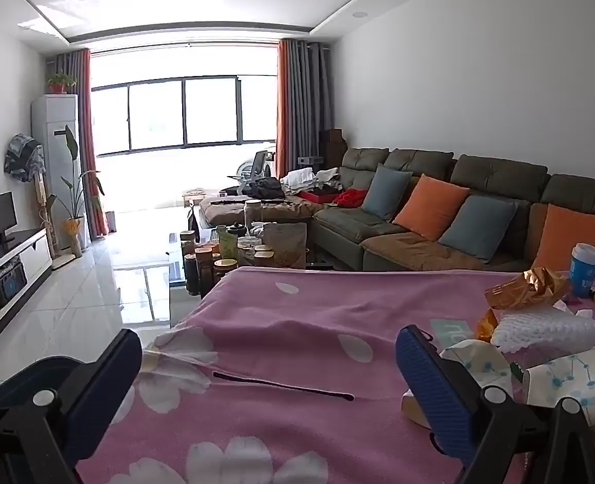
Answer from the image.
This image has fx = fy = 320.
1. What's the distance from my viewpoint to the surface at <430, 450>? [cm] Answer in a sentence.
From where the picture was taken, the surface at <430, 450> is about 17.9cm away.
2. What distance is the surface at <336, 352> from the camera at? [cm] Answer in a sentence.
The surface at <336, 352> has a depth from the camera of 30.1cm.
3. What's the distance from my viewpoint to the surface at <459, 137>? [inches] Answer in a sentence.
The surface at <459, 137> lies at roughly 76.7in from the camera.
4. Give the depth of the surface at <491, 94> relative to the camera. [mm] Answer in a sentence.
In camera coordinates, the surface at <491, 94> has a depth of 1603mm.
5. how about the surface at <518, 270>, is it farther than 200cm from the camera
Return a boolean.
False
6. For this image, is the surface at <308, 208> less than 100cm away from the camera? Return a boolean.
False
